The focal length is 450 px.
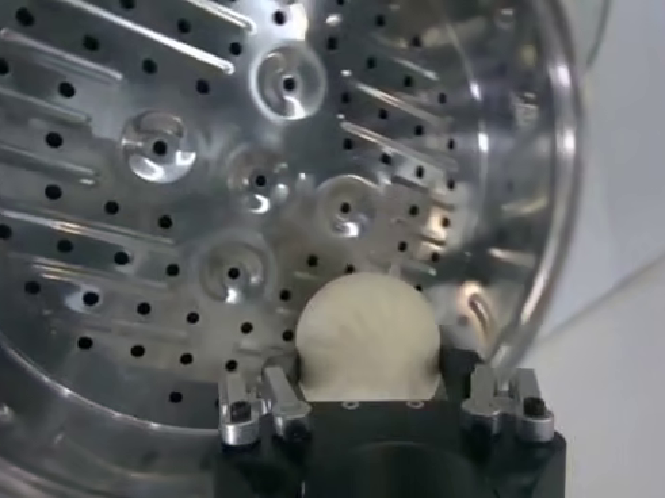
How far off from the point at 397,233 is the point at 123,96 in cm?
17.0

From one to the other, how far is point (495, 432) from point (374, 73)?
206mm

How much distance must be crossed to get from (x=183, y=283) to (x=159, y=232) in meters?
0.03

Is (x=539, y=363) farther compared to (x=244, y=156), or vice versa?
(x=539, y=363)

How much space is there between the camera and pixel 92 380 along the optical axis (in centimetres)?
24.3

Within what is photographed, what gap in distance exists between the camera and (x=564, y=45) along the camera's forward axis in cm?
24.7

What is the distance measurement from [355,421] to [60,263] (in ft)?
0.60

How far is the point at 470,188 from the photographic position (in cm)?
27.8

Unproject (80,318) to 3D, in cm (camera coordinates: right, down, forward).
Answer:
(-13.5, 3.7, 24.3)

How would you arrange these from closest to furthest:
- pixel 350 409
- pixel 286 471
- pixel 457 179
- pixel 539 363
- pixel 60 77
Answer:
pixel 286 471
pixel 350 409
pixel 60 77
pixel 457 179
pixel 539 363

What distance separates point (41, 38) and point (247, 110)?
11.2cm

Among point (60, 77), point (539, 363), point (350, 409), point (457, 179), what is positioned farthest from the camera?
point (539, 363)

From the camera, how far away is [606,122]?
0.51m

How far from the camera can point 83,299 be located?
0.797 feet

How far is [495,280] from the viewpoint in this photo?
0.882ft

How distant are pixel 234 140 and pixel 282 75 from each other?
0.148 feet

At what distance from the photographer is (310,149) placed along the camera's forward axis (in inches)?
10.30

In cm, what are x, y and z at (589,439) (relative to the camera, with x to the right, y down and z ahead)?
(24.1, 17.8, 40.0)

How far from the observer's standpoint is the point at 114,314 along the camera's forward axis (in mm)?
247

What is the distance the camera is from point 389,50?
26.6 cm

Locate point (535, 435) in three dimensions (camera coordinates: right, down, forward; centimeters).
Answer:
(6.8, 6.2, 14.4)

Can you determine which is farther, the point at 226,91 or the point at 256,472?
the point at 226,91

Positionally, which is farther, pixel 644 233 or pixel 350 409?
pixel 644 233
